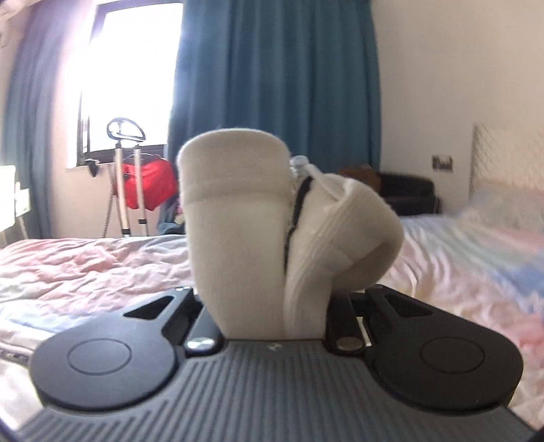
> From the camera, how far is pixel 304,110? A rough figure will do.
The z-distance from the camera to pixel 304,110 is 1.7 m.
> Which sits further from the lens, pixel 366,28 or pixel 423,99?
When pixel 423,99 and pixel 366,28 are compared by camera distance, the farther is pixel 366,28.
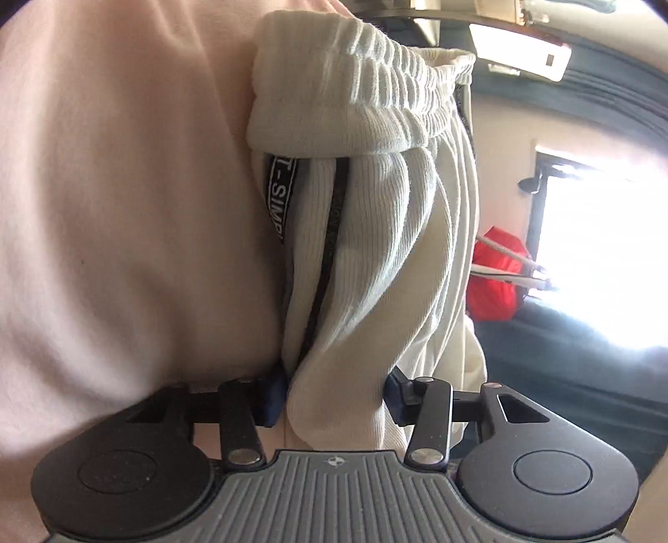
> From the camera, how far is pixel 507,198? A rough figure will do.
The z-distance from the camera to pixel 507,198 is 1.4 m.
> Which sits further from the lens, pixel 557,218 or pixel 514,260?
When pixel 514,260 and pixel 557,218 are compared by camera distance, the farther is pixel 557,218.
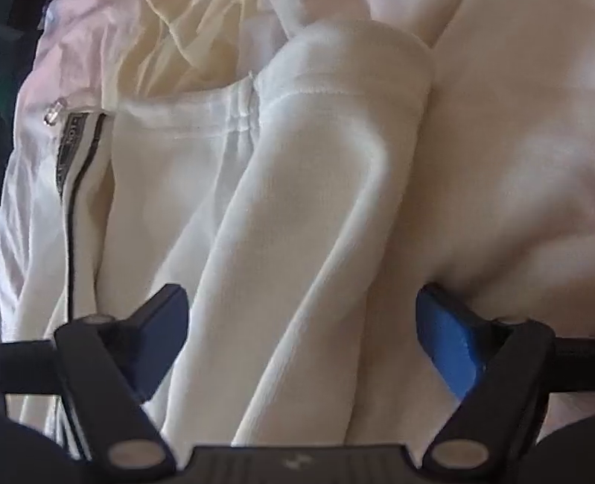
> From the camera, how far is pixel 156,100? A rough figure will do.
The z-distance from the camera to pixel 156,100 is 0.3 m.
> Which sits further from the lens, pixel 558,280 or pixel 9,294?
When pixel 9,294 and pixel 558,280 are compared by camera distance, the farther is pixel 9,294.
